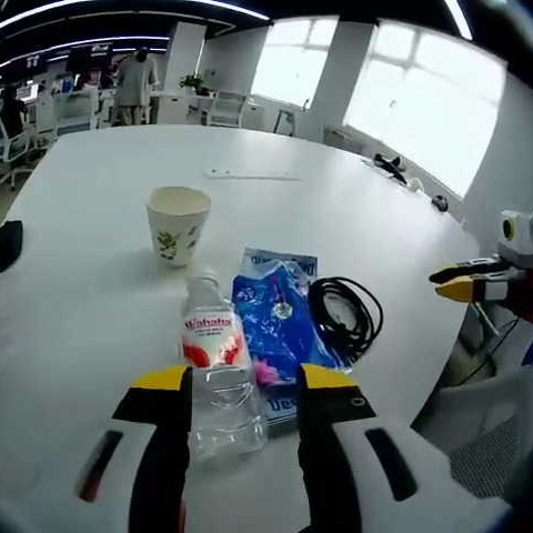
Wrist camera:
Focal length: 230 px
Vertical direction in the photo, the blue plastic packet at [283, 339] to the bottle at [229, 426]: down.
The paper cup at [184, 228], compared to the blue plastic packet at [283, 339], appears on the left side in the image.
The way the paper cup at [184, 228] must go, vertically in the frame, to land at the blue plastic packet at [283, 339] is down.
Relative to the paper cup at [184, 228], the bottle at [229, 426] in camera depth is closer.
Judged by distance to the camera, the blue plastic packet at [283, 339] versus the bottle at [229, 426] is farther.
